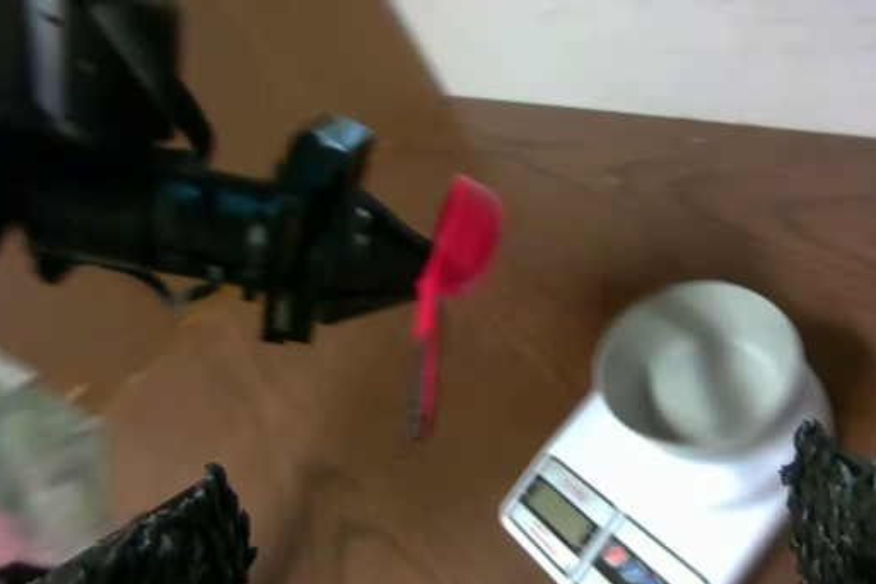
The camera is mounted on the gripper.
Relative move from jaws to the white scale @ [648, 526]? [cm] Roughly is fine. Use signs: + is right and up and forward.
Answer:
(9, -20, 19)
